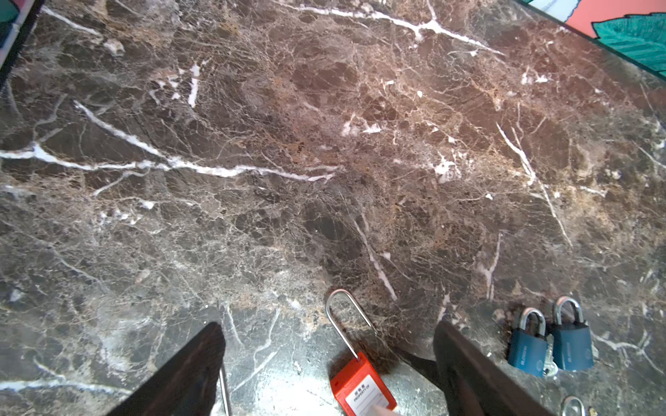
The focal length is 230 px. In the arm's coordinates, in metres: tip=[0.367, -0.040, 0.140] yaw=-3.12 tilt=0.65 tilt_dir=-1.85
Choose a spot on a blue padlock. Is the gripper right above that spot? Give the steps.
Blue padlock: pixel (528, 348)
Where the gripper would land: (293, 280)
Offset right in the picture ≈ 0.242 m
Offset up in the picture ≈ -0.072 m
Picture right, in the arm's axes = (cos(yaw), sin(yaw)) = (cos(-3.12), sin(-3.12)) = (-1.000, -0.022)
Picture up, in the arm's axes = (-sin(yaw), cos(yaw)) = (0.022, -1.000)
Move = offset right × picture right + offset up × picture up = 0.242 × (-1.000, -0.022) + (-0.072) × (0.022, -1.000) = (-0.244, 0.067) m
New position = tip + move = (0.367, -0.040) + (-0.244, 0.067) = (0.123, 0.027) m
Distance to move = √((-0.244)² + 0.067²) = 0.253 m
Lined up (within 0.02 m)? 0.253 ≥ 0.02, so no
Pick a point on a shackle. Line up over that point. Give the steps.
Shackle: pixel (338, 291)
Where the gripper would land: (293, 280)
Offset right in the picture ≈ 0.042 m
Offset up in the picture ≈ -0.010 m
Picture right, in the arm's axes = (cos(yaw), sin(yaw)) = (cos(-3.12), sin(-3.12)) = (-1.000, -0.022)
Picture up, in the arm's axes = (-sin(yaw), cos(yaw)) = (0.022, -1.000)
Move = offset right × picture right + offset up × picture up = 0.042 × (-1.000, -0.022) + (-0.010) × (0.022, -1.000) = (-0.042, 0.009) m
New position = tip + move = (0.367, -0.040) + (-0.042, 0.009) = (0.325, -0.031) m
Distance to move = √((-0.042)² + 0.009²) = 0.043 m
Lined up before the move (within 0.02 m)? 0.043 ≥ 0.02, so no
